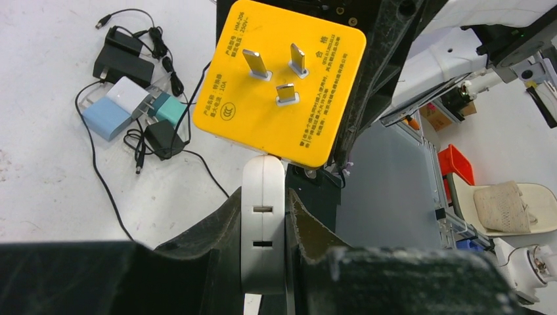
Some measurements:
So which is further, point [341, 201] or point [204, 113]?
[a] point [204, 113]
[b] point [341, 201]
b
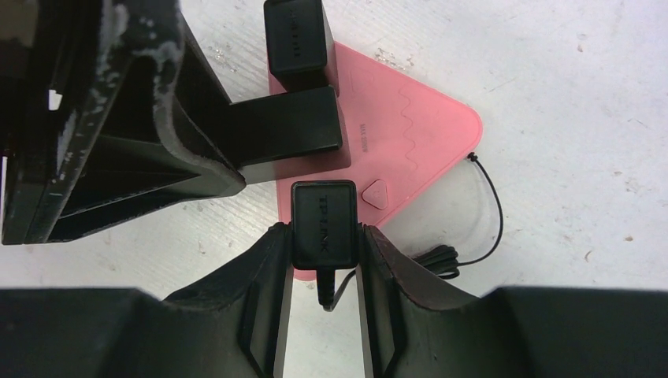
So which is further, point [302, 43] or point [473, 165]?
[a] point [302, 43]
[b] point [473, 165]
b
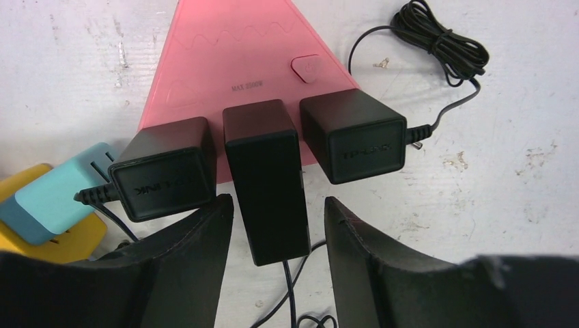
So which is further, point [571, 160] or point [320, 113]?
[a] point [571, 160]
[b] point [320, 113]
a
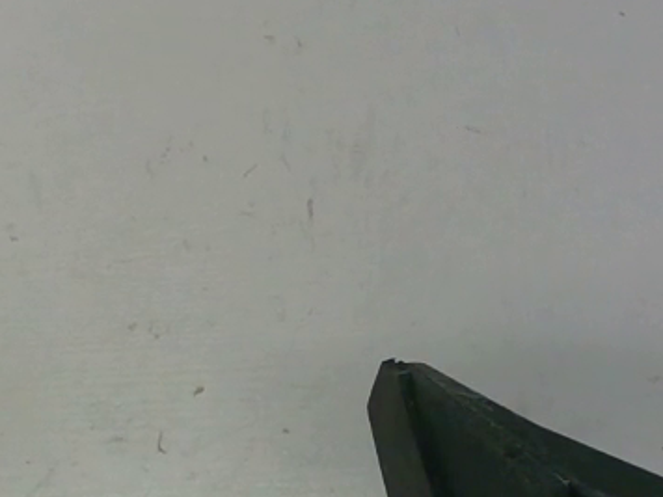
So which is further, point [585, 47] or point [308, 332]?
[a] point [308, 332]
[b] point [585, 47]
b
